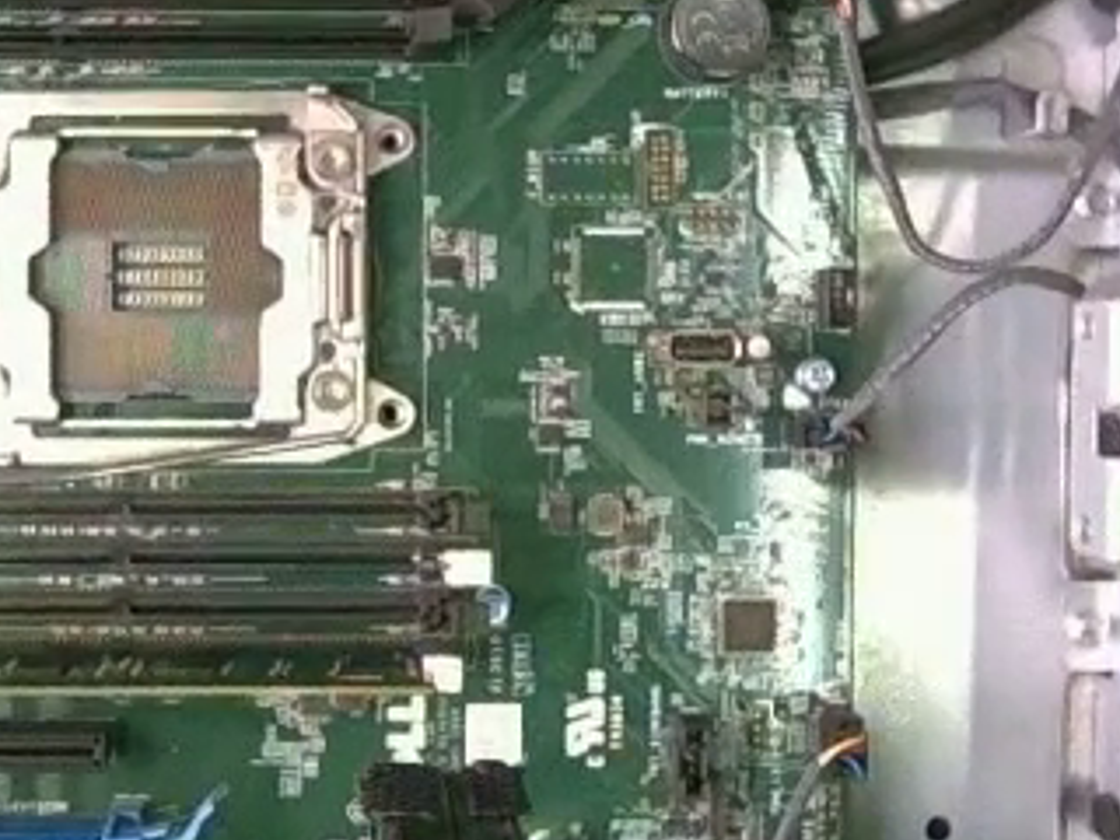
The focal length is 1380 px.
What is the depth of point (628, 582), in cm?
28.6
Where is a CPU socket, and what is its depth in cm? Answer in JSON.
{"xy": [138, 260], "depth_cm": 28.2}
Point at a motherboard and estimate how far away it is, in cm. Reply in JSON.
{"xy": [96, 369], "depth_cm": 28.2}
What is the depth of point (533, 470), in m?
0.286
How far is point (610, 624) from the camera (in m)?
0.287
